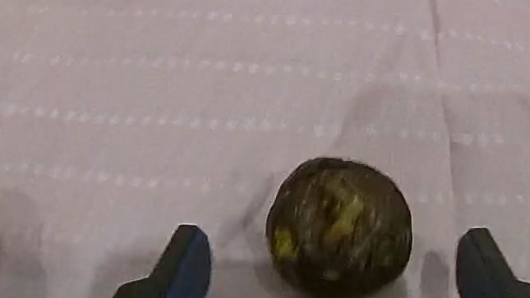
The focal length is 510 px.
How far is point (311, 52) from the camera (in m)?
0.164
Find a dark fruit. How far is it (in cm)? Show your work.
Pixel: (339, 222)
Endpoints: (266, 228), (411, 228)
Span in the image = 411 − 266 = 145 px
True span ≈ 3.7 cm
Distance = focal length × true span ÷ span in the image = 510 × 3.7 ÷ 145 = 13.0 cm
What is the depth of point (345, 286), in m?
0.118
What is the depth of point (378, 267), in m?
0.117
